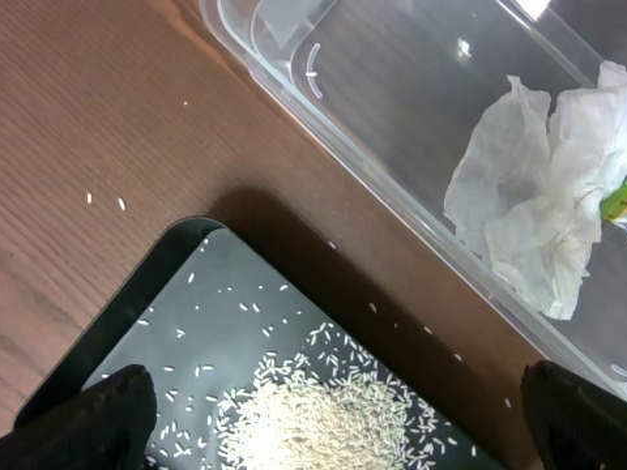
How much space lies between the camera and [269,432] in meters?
0.276

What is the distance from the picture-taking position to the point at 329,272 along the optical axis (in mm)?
265

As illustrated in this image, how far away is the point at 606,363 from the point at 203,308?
254 mm

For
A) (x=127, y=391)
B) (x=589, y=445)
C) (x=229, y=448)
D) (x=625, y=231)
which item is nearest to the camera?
(x=589, y=445)

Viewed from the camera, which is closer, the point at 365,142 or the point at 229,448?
the point at 365,142

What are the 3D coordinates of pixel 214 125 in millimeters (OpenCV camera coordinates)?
(-61, -68, 266)

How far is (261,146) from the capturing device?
264mm

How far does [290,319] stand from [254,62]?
6.30 inches

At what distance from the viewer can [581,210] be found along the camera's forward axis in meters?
0.211

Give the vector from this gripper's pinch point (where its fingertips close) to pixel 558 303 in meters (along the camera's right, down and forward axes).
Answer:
(0.124, 0.002, 0.118)

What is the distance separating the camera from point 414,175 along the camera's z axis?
0.833 feet

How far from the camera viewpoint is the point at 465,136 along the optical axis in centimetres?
24.8

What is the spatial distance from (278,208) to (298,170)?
0.087 feet

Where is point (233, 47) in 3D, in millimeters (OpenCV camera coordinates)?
(-49, -114, 260)

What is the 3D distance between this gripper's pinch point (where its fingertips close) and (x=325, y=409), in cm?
19.2

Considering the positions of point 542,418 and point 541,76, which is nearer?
point 542,418

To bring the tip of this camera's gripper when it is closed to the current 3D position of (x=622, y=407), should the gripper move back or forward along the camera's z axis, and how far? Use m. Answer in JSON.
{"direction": "back", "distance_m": 0.029}

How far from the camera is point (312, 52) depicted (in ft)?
0.836

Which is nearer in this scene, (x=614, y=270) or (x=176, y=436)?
(x=614, y=270)

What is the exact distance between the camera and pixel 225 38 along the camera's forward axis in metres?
0.260

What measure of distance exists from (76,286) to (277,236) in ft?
0.455

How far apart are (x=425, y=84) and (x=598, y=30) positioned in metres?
0.103

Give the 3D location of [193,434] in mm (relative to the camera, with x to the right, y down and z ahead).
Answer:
(-79, 132, 282)

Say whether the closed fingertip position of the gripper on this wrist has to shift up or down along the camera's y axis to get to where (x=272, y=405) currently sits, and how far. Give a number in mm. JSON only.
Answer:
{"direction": "down", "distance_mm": 76}

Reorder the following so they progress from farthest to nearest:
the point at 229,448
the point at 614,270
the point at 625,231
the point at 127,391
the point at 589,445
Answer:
the point at 229,448
the point at 614,270
the point at 625,231
the point at 127,391
the point at 589,445

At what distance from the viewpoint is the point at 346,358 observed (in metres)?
0.266

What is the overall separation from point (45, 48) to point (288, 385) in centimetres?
26.4
